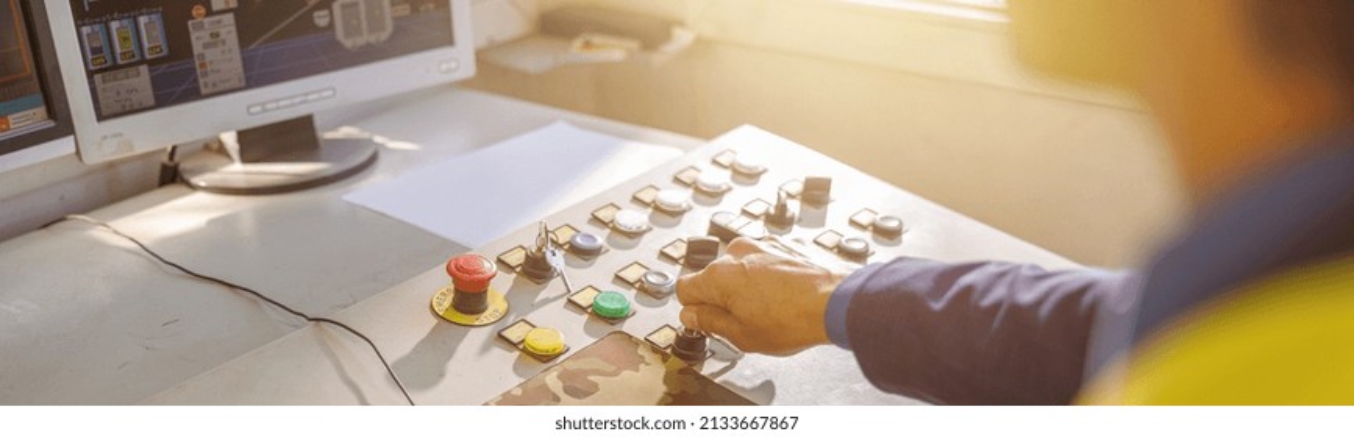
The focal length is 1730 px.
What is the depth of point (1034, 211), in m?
2.307
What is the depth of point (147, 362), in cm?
160.6
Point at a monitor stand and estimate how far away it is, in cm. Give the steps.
Pixel: (274, 159)
Edge pixels: (180, 167), (375, 152)
Apparent size = √((375 − 180)² + (167 − 152)²) = 196 px
True size ≈ 23.1 cm
Depth = focal length × true size ÷ apparent size = 1730 × 23.1 ÷ 196 = 203.9 cm
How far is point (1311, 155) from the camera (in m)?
1.331
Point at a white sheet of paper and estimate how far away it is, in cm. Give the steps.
Pixel: (509, 181)
Edge pixels: (347, 200), (678, 150)
Apparent size = √((678 − 347)² + (200 − 150)²) = 335 px
True size ≈ 38.9 cm
Depth = focal length × true size ÷ apparent size = 1730 × 38.9 ÷ 335 = 200.9 cm
